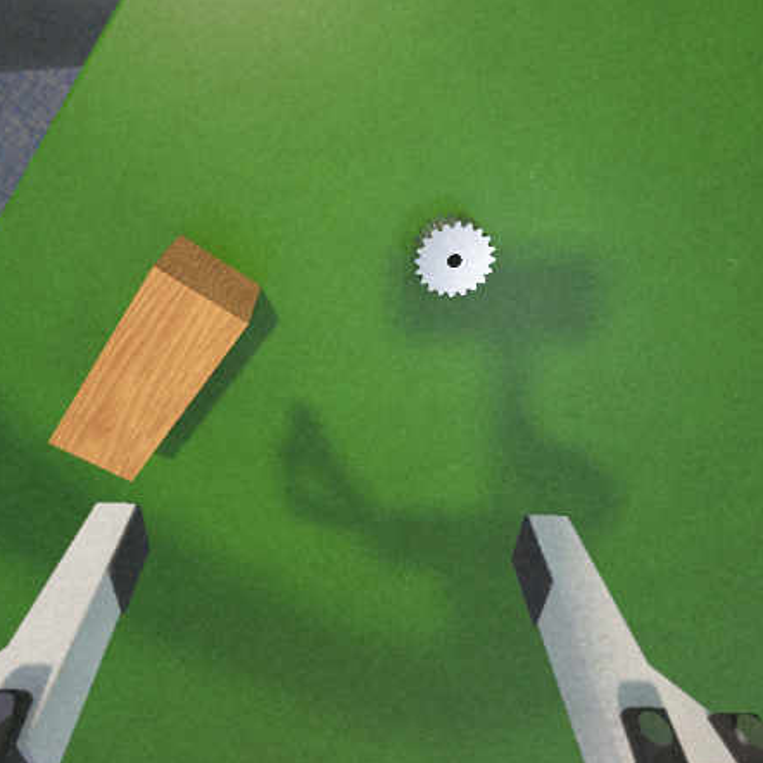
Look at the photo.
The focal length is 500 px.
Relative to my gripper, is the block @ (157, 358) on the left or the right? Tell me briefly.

left

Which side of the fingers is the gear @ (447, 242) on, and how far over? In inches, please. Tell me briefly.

1.8 in to the right, roughly.

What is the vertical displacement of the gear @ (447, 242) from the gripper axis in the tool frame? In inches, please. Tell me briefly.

Estimate: 1.2 in up.

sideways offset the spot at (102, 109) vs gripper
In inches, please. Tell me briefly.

Probably 3.6 in to the left.

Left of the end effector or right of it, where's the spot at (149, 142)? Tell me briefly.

I'm going with left.

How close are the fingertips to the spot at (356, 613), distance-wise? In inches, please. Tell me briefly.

11.2 in in a straight line.

